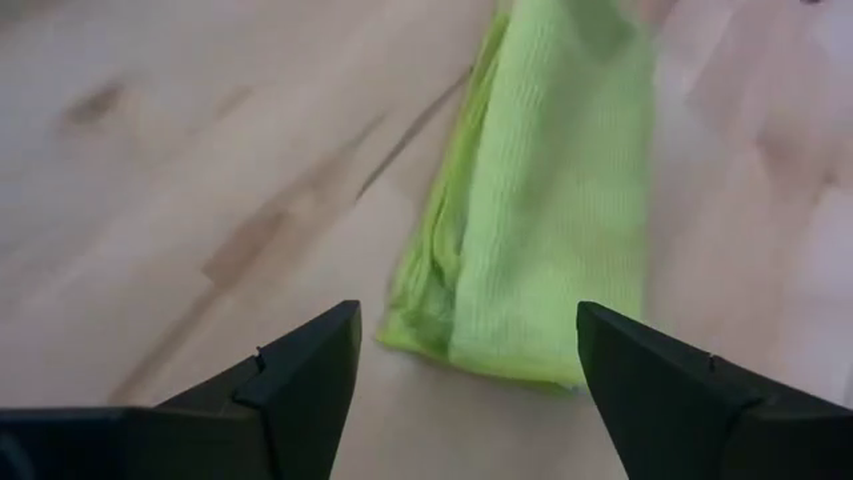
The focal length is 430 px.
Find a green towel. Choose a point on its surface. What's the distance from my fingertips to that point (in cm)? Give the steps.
Where the fingertips would meet: pixel (470, 319), depth ≈ 11.0 cm
Green towel: pixel (528, 244), depth ≈ 13.6 cm
Forward = object depth − fingertip depth = 13.6 − 11.0 = 2.6 cm
Right of the fingertips ≈ 2.1 cm
Down from the fingertips ≈ -1.9 cm
Total distance = √(forward² + right² + down²) = √(2.6² + 2.1² + (-1.9)²) = 3.8 cm
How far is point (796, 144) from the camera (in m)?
0.227
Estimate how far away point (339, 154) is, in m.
0.155
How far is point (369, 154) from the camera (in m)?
0.159
